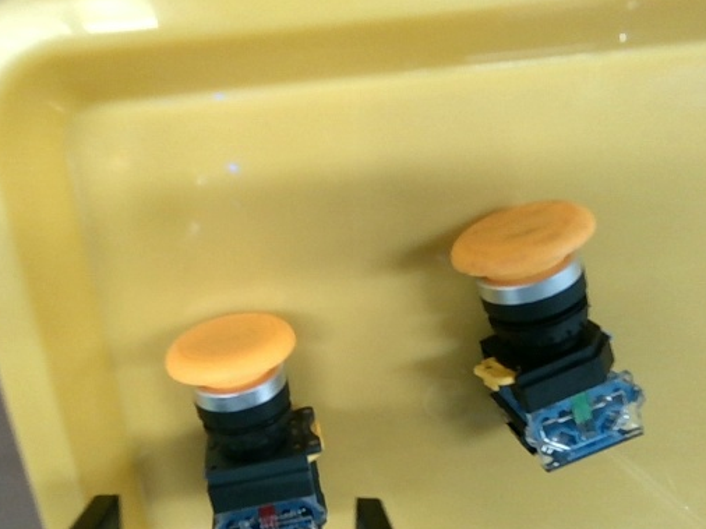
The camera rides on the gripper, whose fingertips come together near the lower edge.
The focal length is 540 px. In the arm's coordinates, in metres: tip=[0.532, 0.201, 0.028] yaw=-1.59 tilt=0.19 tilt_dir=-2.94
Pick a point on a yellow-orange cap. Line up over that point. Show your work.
Yellow-orange cap: pixel (232, 351)
Where the gripper would land: (242, 509)
Gap right in the picture ≈ -0.002 m
Gap up in the picture ≈ 0.051 m
Picture right, in the arm's axes = (cos(yaw), sin(yaw)) = (cos(-1.59), sin(-1.59)) = (-0.019, -1.000)
Picture up, in the arm's axes = (-sin(yaw), cos(yaw)) = (1.000, -0.019)
Move = gap right * picture right + gap up * picture up = -0.002 * (-0.019, -1.000) + 0.051 * (1.000, -0.019) = (0.051, 0.001) m
Goal = tip + move = (0.532, 0.201) + (0.051, 0.001) = (0.583, 0.202) m
Distance to move = sqrt(0.051^2 + 0.001^2) = 0.051 m
Lined up before moving (within 0.02 m)? 0.051 >= 0.02, so no
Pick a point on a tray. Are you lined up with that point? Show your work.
Tray: pixel (385, 172)
Where the gripper would land: (242, 509)
Gap right in the picture ≈ 0.047 m
Gap up in the picture ≈ 0.101 m
Picture right, in the arm's axes = (cos(yaw), sin(yaw)) = (cos(-1.59), sin(-1.59)) = (-0.019, -1.000)
Picture up, in the arm's axes = (-sin(yaw), cos(yaw)) = (1.000, -0.019)
Move = gap right * picture right + gap up * picture up = 0.047 * (-0.019, -1.000) + 0.101 * (1.000, -0.019) = (0.100, -0.049) m
Goal = tip + move = (0.532, 0.201) + (0.100, -0.049) = (0.632, 0.152) m
Distance to move = sqrt(0.100^2 + (-0.049)^2) = 0.111 m
Lined up (within 0.02 m)? 0.111 >= 0.02, so no
